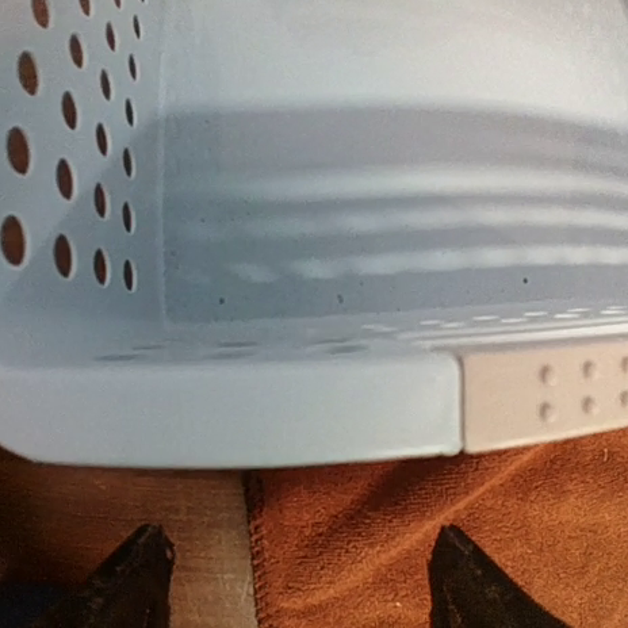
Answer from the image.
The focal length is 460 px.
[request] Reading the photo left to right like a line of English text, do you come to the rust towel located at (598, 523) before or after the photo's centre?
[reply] after
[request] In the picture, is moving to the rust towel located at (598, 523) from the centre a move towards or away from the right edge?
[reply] towards
